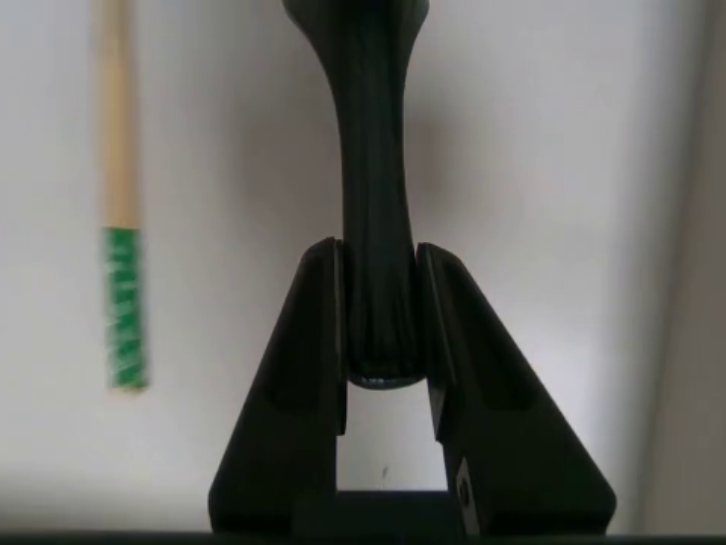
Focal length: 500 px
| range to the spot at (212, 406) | 22.5 centimetres |
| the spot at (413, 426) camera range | 22.7 centimetres |
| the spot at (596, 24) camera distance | 22.1 centimetres |
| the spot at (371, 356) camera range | 11.8 centimetres |
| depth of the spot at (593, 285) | 23.0 centimetres |
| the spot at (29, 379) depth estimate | 22.2 centimetres |
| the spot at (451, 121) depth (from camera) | 22.2 centimetres |
